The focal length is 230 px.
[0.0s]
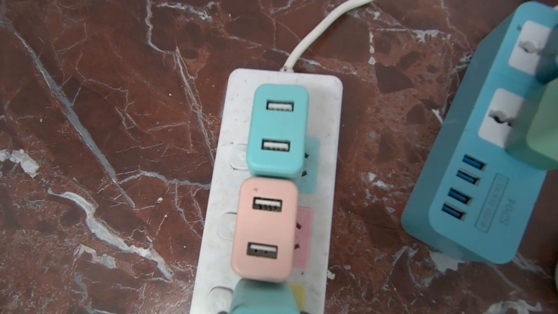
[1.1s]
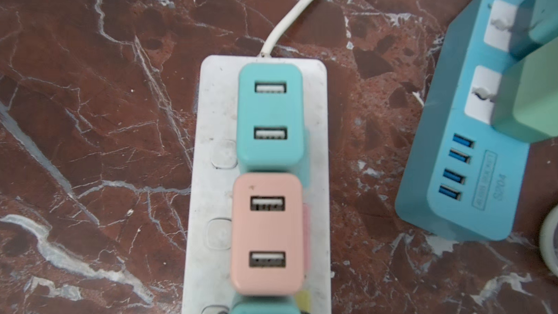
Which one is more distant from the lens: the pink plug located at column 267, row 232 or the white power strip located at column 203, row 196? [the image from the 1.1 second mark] the white power strip
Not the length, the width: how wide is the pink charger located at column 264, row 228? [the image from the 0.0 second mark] 2.5 centimetres
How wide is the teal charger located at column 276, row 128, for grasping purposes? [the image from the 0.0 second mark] 2.5 centimetres
